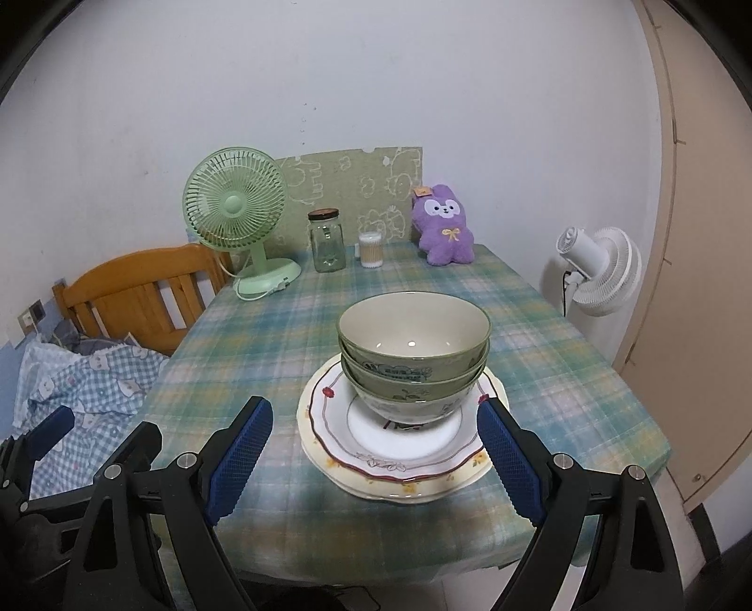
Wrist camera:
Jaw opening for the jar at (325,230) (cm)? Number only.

7.3

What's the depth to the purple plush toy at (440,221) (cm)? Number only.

63.4

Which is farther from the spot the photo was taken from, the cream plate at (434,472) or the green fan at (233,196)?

green fan

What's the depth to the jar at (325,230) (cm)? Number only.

60.5

